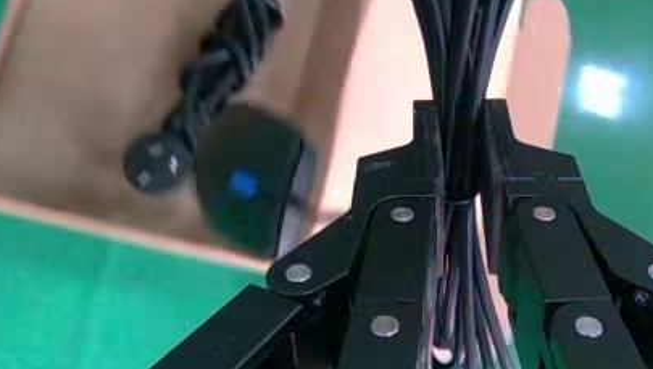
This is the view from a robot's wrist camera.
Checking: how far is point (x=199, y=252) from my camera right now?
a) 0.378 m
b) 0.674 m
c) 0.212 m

a)

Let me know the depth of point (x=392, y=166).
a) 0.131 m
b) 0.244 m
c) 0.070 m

a)

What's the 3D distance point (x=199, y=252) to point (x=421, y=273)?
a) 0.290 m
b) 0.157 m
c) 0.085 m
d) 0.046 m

a)

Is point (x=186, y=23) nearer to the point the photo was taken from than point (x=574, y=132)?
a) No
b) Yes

b)

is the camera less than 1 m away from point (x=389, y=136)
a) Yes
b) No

a)

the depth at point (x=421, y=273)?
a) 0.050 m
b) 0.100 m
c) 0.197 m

b)

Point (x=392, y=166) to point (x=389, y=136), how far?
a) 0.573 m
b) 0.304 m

b)

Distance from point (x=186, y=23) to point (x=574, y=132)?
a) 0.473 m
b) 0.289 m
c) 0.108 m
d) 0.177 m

b)

